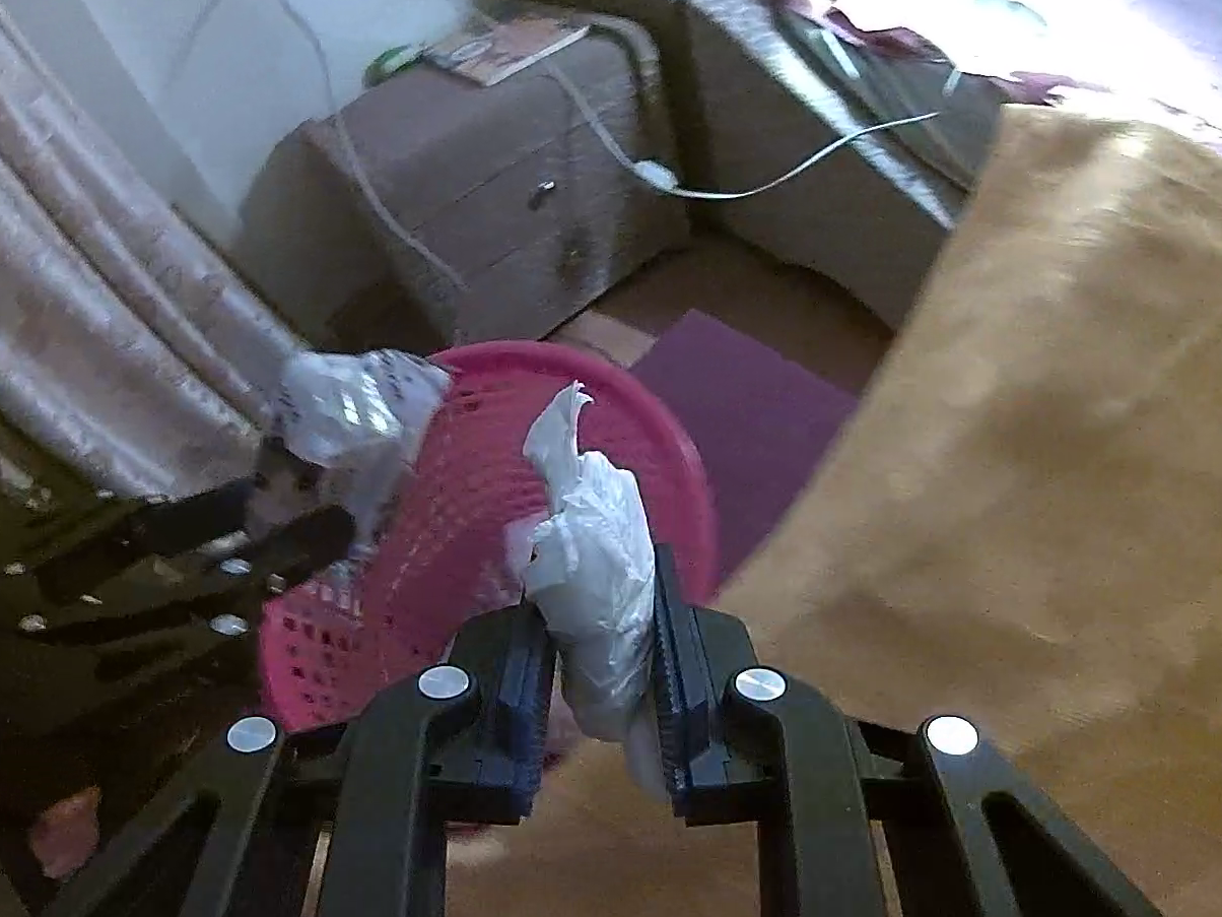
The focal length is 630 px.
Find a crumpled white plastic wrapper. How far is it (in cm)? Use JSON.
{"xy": [598, 548], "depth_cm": 9.8}
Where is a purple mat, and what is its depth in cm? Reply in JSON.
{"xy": [748, 399], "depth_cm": 45.3}
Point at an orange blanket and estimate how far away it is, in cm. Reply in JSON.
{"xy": [1117, 460], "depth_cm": 13.0}
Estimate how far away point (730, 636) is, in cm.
9.2
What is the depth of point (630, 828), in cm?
11.9
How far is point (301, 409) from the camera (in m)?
0.174
